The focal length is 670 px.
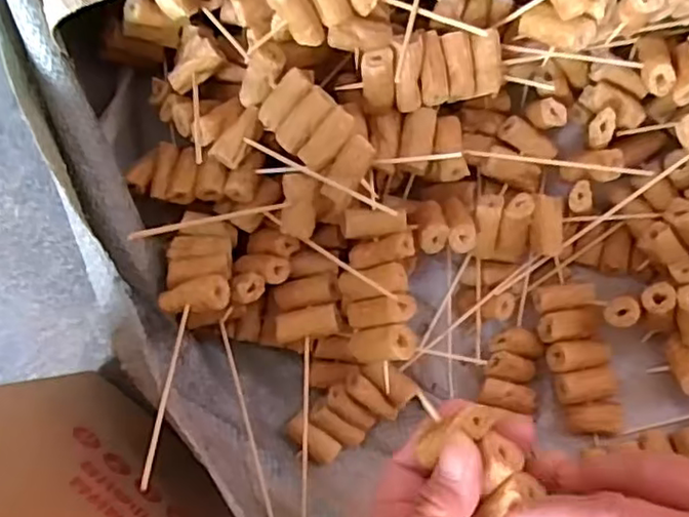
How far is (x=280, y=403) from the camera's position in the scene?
47.5 centimetres

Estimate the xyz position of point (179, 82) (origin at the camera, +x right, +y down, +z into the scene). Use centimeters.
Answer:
(-10.5, -11.2, 42.6)

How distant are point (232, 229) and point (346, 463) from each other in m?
0.174

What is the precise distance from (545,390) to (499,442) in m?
0.171

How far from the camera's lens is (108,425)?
423 millimetres

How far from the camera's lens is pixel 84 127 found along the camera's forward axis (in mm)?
405

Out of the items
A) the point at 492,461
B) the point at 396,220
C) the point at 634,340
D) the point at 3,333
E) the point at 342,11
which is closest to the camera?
the point at 492,461

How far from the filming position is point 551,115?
0.425 meters

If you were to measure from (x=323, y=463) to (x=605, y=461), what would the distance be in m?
0.235

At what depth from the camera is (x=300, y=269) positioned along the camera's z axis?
427mm

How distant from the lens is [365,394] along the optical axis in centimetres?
43.4

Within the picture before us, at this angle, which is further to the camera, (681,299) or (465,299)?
(465,299)

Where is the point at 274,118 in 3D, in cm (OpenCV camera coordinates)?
(-4.1, -8.2, 39.5)

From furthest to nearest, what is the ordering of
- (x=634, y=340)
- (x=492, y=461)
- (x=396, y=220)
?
(x=634, y=340) → (x=396, y=220) → (x=492, y=461)

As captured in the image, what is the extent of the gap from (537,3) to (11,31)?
0.304 m

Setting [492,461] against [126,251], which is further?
[126,251]

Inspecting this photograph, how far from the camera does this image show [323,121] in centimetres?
37.8

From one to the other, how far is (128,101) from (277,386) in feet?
0.749

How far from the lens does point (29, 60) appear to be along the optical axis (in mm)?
398

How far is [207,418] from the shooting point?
402mm

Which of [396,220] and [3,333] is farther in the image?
[3,333]

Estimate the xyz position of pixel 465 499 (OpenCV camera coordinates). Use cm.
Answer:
(4.8, 9.5, 26.4)

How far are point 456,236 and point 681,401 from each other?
18.4cm
